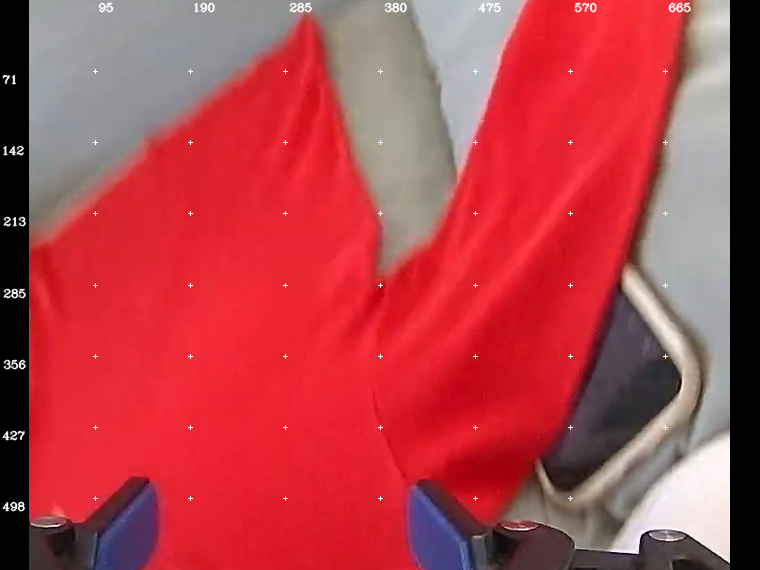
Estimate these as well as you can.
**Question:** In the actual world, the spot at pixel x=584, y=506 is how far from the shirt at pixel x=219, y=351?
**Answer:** Roughly 256mm

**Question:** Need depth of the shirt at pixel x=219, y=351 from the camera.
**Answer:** Roughly 424mm

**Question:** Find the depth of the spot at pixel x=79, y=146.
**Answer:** Roughly 743mm

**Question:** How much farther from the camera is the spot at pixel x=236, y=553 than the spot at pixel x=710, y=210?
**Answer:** Roughly 74mm

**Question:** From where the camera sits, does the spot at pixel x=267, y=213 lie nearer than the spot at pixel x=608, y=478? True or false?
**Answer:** False

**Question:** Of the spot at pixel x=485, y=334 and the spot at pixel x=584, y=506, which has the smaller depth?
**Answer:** The spot at pixel x=584, y=506

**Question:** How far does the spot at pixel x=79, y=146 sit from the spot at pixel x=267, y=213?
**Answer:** Roughly 392mm

